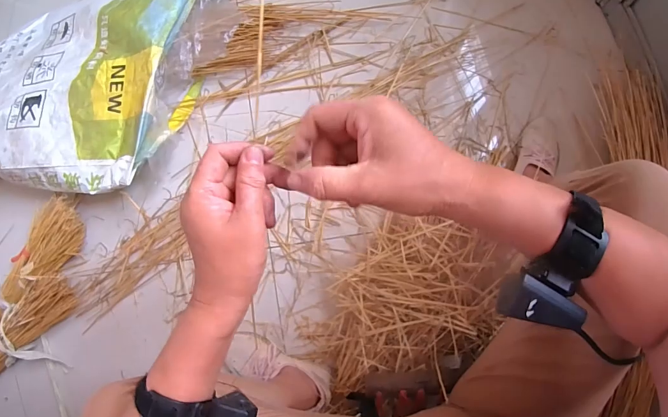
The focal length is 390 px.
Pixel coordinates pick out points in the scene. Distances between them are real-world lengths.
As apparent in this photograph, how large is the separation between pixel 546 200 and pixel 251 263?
20.6 centimetres

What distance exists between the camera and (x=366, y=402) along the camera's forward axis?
502 millimetres

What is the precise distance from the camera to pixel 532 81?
2.429ft

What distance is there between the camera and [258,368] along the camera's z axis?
0.64 metres

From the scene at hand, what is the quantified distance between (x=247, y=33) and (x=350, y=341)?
627 mm

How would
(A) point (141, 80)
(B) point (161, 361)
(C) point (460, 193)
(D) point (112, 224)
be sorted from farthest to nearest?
1. (D) point (112, 224)
2. (A) point (141, 80)
3. (B) point (161, 361)
4. (C) point (460, 193)

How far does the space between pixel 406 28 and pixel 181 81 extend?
18.61 inches

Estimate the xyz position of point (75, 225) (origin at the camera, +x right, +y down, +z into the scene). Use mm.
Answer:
(-541, 24, 699)

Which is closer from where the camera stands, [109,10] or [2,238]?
[109,10]

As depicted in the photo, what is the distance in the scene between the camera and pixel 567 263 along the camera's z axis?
0.23m

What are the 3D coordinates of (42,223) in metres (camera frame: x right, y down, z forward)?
(-0.629, 0.018, 0.686)

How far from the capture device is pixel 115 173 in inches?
26.12

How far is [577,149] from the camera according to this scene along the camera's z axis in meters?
0.69

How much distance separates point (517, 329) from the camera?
39.6 centimetres

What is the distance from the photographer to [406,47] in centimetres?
75.4

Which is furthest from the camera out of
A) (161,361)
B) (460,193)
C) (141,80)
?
(141,80)

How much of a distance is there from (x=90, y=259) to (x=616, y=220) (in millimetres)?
897

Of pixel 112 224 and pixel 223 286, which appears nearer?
pixel 223 286

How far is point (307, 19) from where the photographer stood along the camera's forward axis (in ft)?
2.51

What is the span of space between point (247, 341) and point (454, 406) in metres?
0.40

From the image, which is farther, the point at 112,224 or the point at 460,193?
the point at 112,224

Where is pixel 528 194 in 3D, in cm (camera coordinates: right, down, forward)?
(12.6, -1.2, 23.2)

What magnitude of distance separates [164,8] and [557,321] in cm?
82.2
